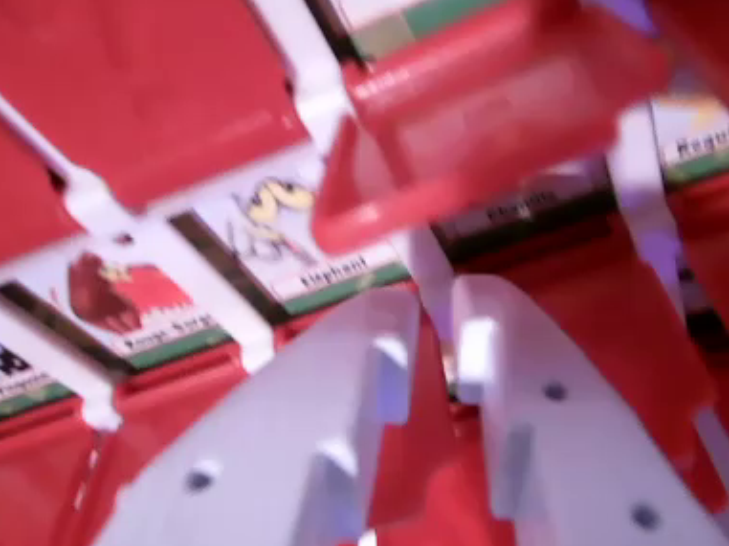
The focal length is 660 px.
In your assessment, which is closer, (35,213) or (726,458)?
(35,213)

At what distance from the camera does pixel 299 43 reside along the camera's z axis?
6.8 cm

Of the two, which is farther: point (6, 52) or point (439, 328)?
point (439, 328)

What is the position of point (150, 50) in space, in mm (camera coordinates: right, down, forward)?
(-22, -22, 66)

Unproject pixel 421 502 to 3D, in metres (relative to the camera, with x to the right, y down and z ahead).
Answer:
(0.007, 0.027, 0.081)

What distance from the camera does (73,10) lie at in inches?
2.45

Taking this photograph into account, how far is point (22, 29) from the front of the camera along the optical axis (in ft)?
0.207

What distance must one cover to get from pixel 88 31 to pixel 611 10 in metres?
0.051

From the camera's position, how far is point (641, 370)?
0.081 meters

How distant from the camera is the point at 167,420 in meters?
0.110

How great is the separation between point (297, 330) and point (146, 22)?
5.9 centimetres

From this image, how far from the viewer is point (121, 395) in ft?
0.385

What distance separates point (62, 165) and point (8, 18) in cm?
2.0

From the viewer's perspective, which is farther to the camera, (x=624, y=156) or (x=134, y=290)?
(x=134, y=290)

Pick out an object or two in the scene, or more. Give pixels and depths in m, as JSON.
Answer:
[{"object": "elephant card", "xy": [291, 244], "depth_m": 0.100}, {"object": "red-animal card", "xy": [129, 301], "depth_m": 0.108}, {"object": "partly hidden card", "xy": [703, 138], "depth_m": 0.089}]

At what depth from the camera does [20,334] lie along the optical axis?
10.4 cm

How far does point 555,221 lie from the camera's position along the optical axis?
0.098 meters
